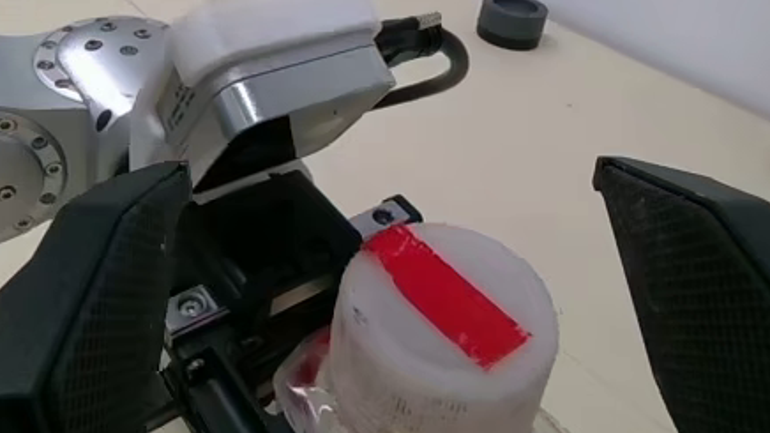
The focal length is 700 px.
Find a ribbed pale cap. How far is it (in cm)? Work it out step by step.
Location: (451, 345)
Endpoints: (332, 322), (548, 381)
Size in the image = sqrt((548 - 332)^2 + (381 - 322)^2) = 224 px
Real size ≈ 3.9 cm
Distance = focal length * real size / size in the image = 700 * 3.9 / 224 = 12.2 cm
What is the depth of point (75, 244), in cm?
7.3
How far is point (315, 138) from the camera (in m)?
0.170
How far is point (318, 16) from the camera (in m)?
0.140
